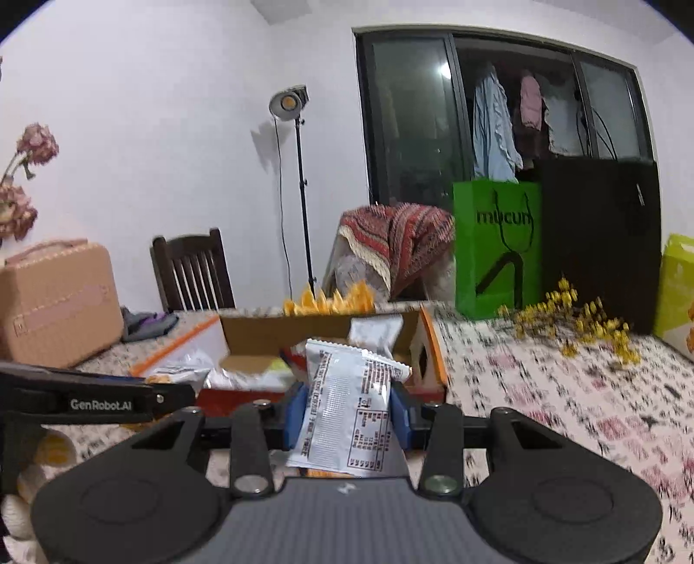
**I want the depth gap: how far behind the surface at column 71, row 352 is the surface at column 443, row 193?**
1512 millimeters.

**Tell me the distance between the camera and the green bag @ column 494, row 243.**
554 millimeters.

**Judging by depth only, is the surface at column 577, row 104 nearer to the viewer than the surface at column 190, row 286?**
No.

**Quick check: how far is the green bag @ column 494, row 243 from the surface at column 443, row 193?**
1616 millimeters.

